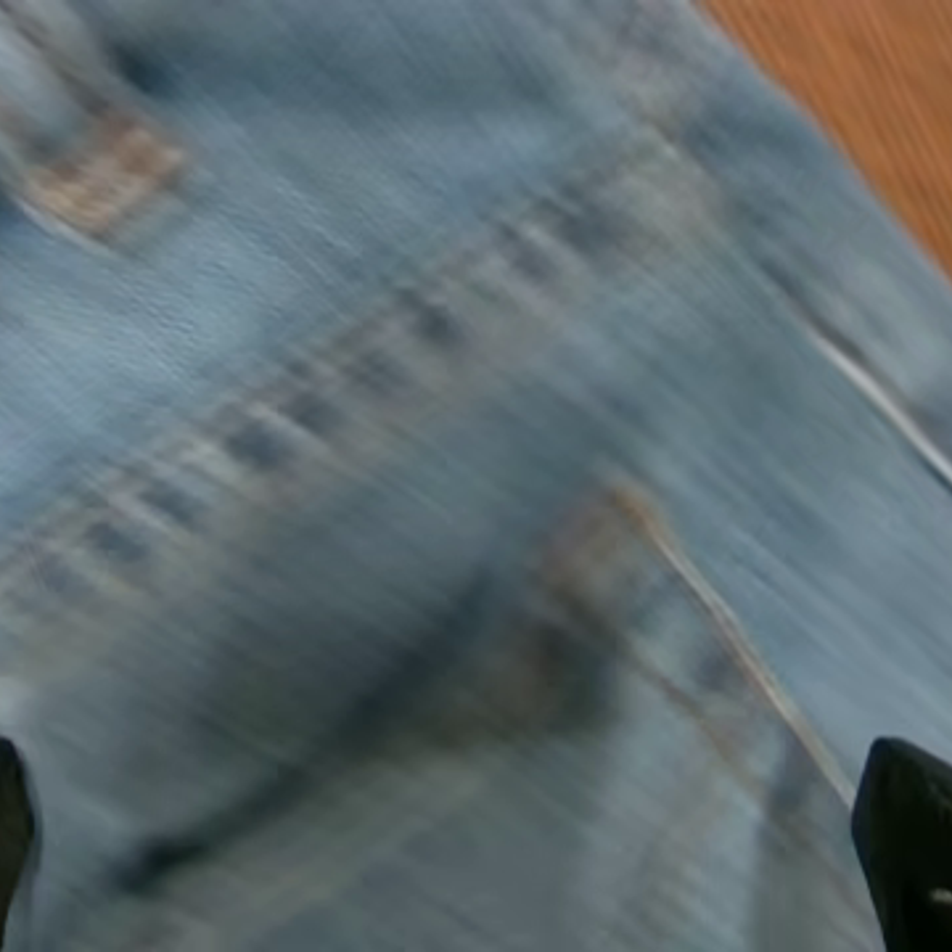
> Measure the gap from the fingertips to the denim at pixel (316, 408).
5.1 centimetres
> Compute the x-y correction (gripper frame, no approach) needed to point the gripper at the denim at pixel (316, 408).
left: 1.7 centimetres; up: 2.9 centimetres
